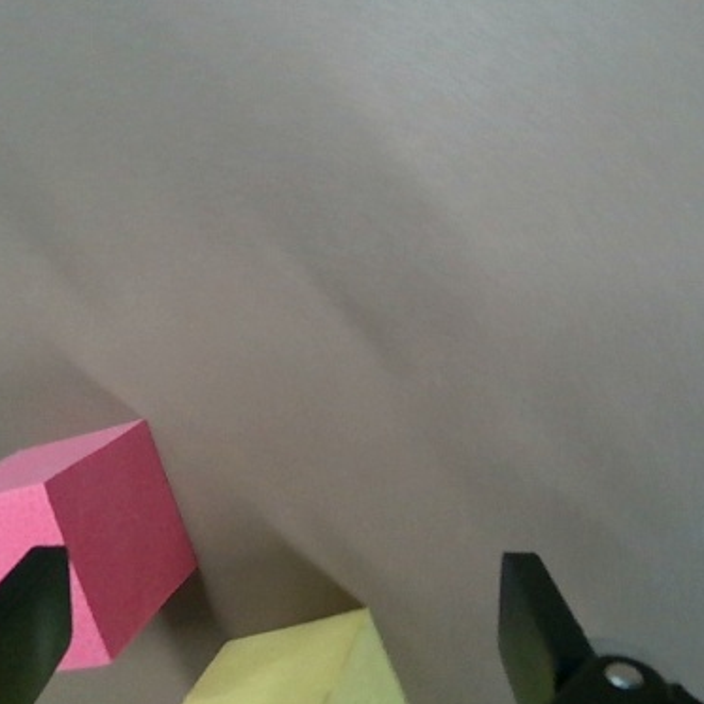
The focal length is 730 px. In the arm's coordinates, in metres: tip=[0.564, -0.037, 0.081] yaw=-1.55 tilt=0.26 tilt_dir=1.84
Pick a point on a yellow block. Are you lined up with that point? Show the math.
Yellow block: pixel (308, 691)
Where the gripper would land: (368, 456)
Gap right in the image ≈ -0.010 m
Gap up in the image ≈ -0.061 m
Image right, in the arm's axes = (cos(yaw), sin(yaw)) = (cos(-1.55), sin(-1.55)) = (0.021, -1.000)
Image up, in the arm's axes = (-sin(yaw), cos(yaw)) = (1.000, 0.021)
Move = gap right · image right + gap up · image up = -0.010 · (0.021, -1.000) + (-0.061) · (1.000, 0.021) = (-0.061, 0.009) m
Target = tip + move = (0.564, -0.037) + (-0.061, 0.009) = (0.503, -0.028) m
Length of the move = √((-0.061)² + 0.009²) = 0.062 m
Lined up (within 0.02 m)? 0.062 ≥ 0.02, so no
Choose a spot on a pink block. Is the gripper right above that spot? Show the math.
Pink block: pixel (89, 493)
Where the gripper would land: (368, 456)
Gap right in the image ≈ -0.083 m
Gap up in the image ≈ -0.005 m
Image right, in the arm's axes = (cos(yaw), sin(yaw)) = (cos(-1.55), sin(-1.55)) = (0.021, -1.000)
Image up, in the arm's axes = (-sin(yaw), cos(yaw)) = (1.000, 0.021)
Move = gap right · image right + gap up · image up = -0.083 · (0.021, -1.000) + (-0.005) · (1.000, 0.021) = (-0.007, 0.083) m
Target = tip + move = (0.564, -0.037) + (-0.007, 0.083) = (0.557, 0.046) m
Length of the move = √((-0.007)² + 0.083²) = 0.083 m
Lined up (within 0.02 m)? 0.083 ≥ 0.02, so no
